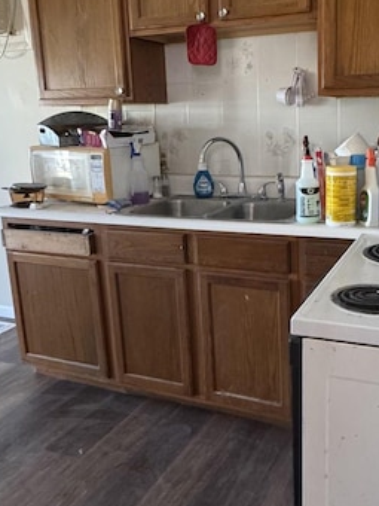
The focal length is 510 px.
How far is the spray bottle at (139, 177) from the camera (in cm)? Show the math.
Edges: (138, 142), (139, 205)
Actual span ≈ 32.2 cm
Apparent span = √((139 − 138)² + (205 − 142)²) = 63 px
Distance = focal length × actual span ÷ apparent span = 510 × 32.2 ÷ 63 = 260.7 cm
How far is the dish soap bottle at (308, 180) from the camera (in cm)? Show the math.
Edges: (307, 136), (307, 224)
Actual span ≈ 34.3 cm
Apparent span = 224 − 136 = 88 px
Distance = focal length × actual span ÷ apparent span = 510 × 34.3 ÷ 88 = 198.8 cm
